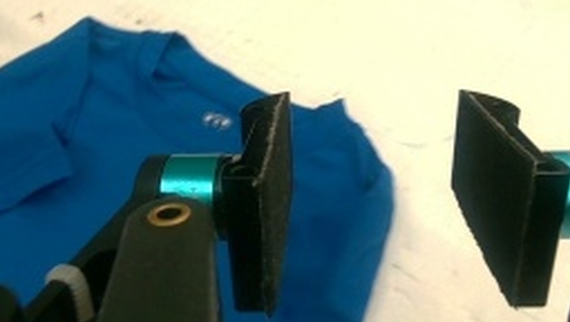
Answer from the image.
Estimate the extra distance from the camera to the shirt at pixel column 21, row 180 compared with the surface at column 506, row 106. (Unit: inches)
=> Approximately 6.5 inches.
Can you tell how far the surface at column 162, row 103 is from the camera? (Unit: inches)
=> Approximately 11.3 inches.
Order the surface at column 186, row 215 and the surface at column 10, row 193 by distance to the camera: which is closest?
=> The surface at column 186, row 215.
